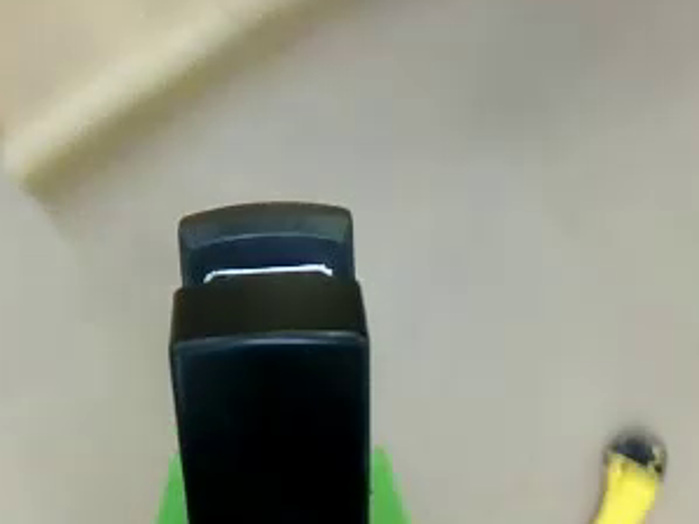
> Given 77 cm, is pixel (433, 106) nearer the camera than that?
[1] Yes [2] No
[1] Yes
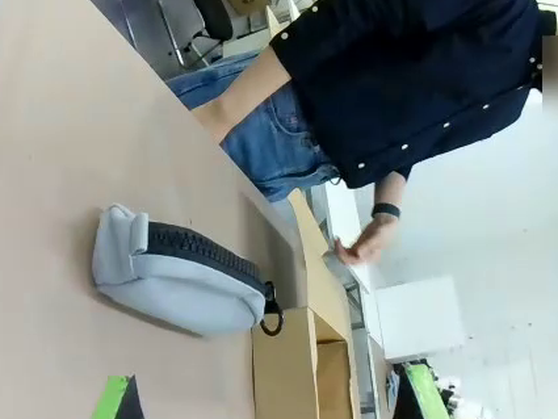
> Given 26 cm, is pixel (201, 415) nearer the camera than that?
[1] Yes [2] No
[2] No
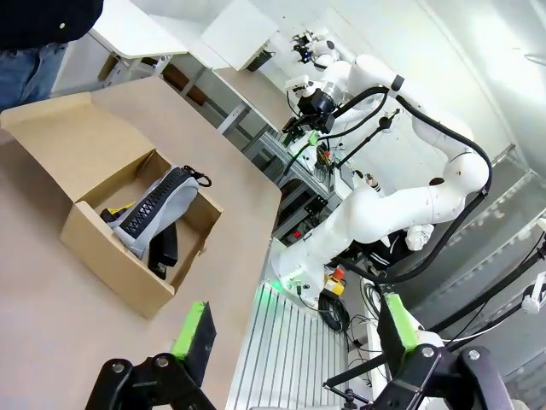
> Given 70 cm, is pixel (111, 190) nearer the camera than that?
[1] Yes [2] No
[1] Yes
